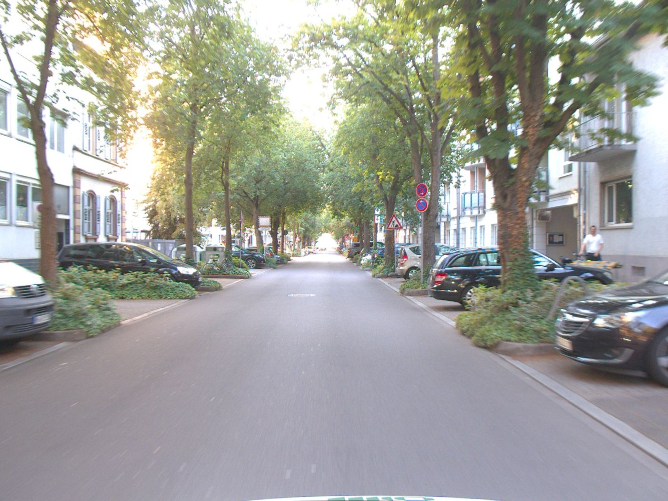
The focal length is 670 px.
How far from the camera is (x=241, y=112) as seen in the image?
2689 centimetres

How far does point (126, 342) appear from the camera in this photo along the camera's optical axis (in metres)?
11.0

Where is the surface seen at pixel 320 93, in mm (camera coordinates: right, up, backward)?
(-409, 4561, -20572)

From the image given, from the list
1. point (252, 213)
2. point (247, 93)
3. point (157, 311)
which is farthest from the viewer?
point (252, 213)

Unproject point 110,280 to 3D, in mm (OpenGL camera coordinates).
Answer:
(-6484, -820, -19708)

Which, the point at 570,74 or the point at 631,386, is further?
the point at 570,74

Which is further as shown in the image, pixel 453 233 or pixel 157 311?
pixel 453 233

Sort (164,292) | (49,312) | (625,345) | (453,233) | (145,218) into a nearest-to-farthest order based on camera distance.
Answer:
(625,345), (49,312), (164,292), (453,233), (145,218)

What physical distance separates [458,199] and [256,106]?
88.6 feet

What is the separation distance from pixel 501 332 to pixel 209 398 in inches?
194

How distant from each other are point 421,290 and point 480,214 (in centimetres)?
1967

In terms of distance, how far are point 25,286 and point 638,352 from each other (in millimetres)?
8039

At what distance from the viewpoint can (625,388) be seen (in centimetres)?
720

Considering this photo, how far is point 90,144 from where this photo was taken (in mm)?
31168

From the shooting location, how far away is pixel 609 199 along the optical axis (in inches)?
884

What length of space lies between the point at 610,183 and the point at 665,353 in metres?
16.4

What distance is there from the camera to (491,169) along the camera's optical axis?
11434mm

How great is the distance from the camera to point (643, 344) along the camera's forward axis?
707cm

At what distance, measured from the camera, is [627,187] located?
23.3 metres

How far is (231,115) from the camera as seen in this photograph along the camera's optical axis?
2679 centimetres

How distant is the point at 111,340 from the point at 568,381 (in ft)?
24.3

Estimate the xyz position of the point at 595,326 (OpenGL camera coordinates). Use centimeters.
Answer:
(293, -82, -751)

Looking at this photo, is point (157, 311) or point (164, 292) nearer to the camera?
point (157, 311)
